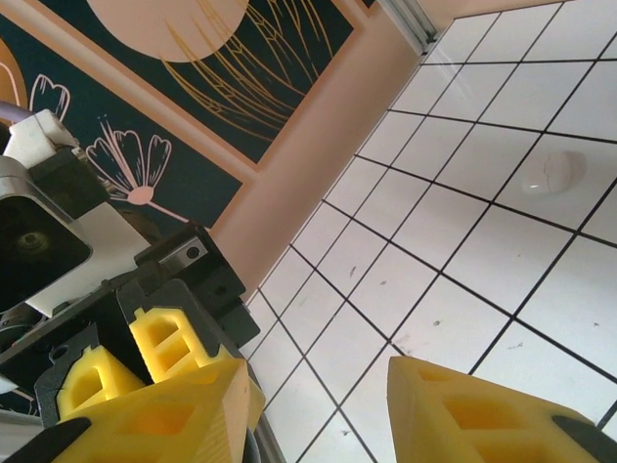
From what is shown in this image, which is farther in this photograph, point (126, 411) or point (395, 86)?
point (395, 86)

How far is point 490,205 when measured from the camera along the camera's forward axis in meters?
0.445

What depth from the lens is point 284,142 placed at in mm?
721

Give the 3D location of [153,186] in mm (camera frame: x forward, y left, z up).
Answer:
(649, 261, 76)

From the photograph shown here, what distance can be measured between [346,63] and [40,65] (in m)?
0.490

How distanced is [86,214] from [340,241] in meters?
0.481

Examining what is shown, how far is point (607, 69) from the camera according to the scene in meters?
0.422

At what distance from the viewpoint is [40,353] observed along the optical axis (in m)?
0.152

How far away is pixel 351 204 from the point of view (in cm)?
63.7

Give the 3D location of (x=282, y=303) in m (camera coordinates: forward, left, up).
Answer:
(0.639, 0.044, -0.119)

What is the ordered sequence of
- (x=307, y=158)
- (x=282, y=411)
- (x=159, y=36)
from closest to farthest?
(x=282, y=411), (x=159, y=36), (x=307, y=158)

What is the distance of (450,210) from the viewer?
0.484m

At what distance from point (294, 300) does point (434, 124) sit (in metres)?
0.348

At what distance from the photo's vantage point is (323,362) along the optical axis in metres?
0.510

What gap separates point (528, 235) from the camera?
0.394 metres

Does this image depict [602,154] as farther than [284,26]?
No

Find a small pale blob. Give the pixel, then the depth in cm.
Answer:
(550, 173), 41.0 cm

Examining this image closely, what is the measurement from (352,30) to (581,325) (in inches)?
24.12
